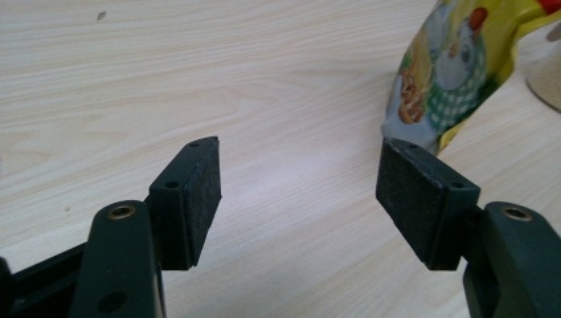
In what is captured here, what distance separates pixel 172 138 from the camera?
0.593 feet

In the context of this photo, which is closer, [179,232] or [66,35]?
[179,232]

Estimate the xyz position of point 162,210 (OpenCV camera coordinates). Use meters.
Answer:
(-0.030, 0.013, 0.073)

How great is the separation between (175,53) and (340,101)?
139mm

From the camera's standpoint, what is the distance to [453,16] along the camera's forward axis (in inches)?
6.06

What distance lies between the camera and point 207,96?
0.208m

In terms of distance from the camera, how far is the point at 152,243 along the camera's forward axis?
6.2 cm

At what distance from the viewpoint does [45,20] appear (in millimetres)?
230

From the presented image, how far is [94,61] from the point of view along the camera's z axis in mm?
211

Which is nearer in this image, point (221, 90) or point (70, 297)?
point (70, 297)

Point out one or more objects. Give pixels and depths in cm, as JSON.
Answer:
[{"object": "pouch", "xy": [457, 73], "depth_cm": 14.2}]

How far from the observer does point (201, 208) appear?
0.283ft

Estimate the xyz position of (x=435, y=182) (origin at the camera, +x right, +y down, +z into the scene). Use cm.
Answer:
(4.2, 0.6, 7.7)

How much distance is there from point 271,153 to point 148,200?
4.61 inches

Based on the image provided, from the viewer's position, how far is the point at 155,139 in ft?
0.583

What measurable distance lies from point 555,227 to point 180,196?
237 mm

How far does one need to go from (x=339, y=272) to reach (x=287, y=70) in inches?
6.45

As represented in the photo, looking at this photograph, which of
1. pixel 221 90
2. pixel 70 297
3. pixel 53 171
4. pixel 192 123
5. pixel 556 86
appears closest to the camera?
pixel 70 297
